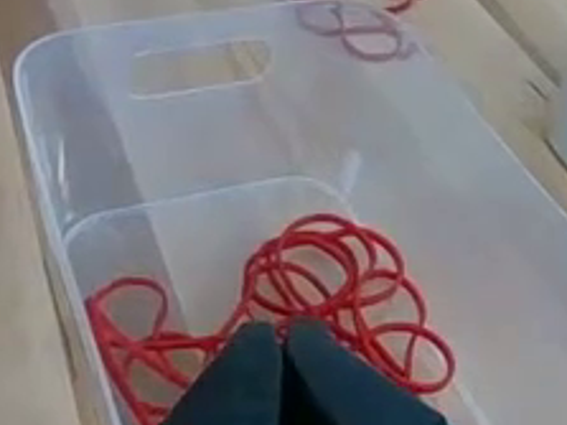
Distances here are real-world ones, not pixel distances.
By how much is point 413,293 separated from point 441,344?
0.028m

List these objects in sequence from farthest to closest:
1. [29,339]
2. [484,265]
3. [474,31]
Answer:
1. [474,31]
2. [484,265]
3. [29,339]

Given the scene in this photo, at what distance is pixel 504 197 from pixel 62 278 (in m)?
0.193

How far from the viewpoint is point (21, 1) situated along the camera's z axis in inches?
16.45

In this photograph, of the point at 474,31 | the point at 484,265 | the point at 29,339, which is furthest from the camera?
the point at 474,31

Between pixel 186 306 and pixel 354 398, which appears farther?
pixel 186 306

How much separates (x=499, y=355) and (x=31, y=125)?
182 mm

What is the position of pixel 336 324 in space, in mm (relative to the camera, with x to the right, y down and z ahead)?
(18, 39, 289)

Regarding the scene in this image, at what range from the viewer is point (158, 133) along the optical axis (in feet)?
1.186

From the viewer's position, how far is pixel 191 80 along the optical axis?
0.385m

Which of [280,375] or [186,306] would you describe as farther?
[186,306]

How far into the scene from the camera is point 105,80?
0.929ft

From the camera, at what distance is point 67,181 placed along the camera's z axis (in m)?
0.332

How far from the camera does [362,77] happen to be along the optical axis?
0.413 metres

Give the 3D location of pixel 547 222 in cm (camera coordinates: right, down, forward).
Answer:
(11.0, 0.4, 35.9)

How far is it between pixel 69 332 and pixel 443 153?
188mm

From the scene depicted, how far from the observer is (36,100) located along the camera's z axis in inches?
10.54

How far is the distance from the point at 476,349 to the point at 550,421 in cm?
3.4

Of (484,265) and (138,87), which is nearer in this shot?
(138,87)

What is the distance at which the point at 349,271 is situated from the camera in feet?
1.006

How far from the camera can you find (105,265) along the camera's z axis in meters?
0.304

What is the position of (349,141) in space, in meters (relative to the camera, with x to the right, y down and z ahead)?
(0.029, -0.032, 0.376)

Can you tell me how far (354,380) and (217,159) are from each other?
0.275 meters
